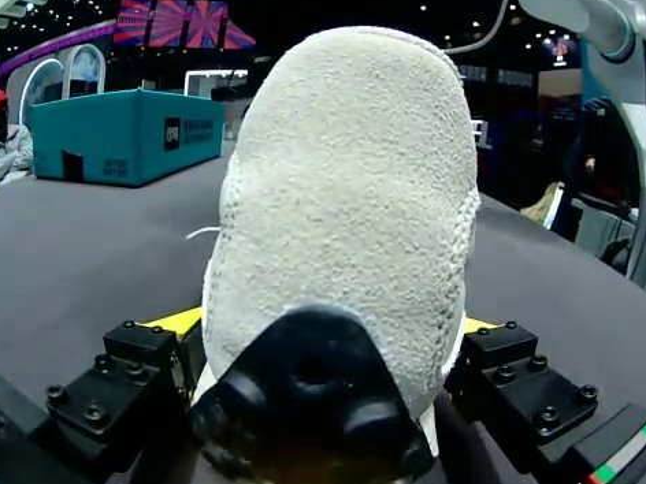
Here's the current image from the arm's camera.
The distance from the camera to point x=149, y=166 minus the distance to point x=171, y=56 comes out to -142.4 inches.
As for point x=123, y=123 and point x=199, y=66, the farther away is point x=199, y=66.
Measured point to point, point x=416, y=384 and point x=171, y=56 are 232.5 inches apart.
